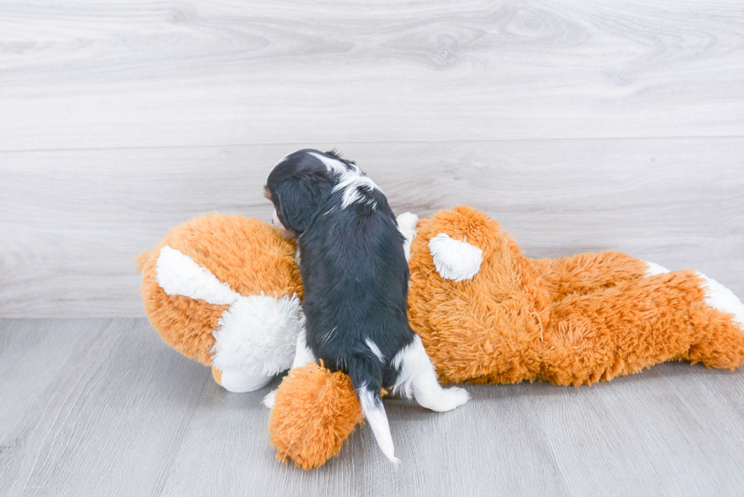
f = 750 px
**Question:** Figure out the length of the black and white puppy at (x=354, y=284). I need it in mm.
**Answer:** around 320mm

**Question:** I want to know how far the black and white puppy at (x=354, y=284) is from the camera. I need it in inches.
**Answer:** around 28.2in

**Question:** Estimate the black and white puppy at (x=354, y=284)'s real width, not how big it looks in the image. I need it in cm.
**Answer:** around 10.9cm

